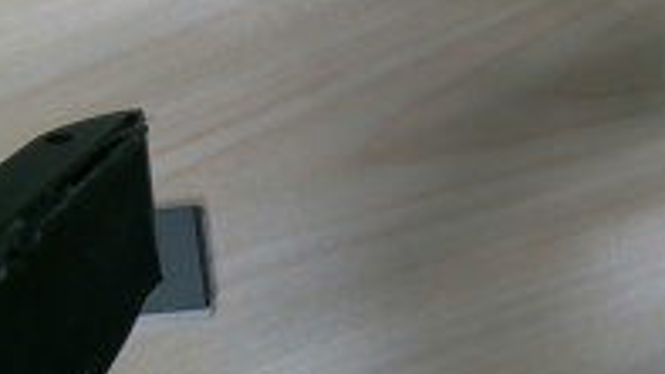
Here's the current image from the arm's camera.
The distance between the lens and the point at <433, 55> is 14.3 centimeters.
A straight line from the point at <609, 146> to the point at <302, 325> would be 7.1 centimeters long.
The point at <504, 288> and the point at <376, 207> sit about 3.0 centimeters from each other.
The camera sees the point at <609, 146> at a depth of 13.9 centimeters.
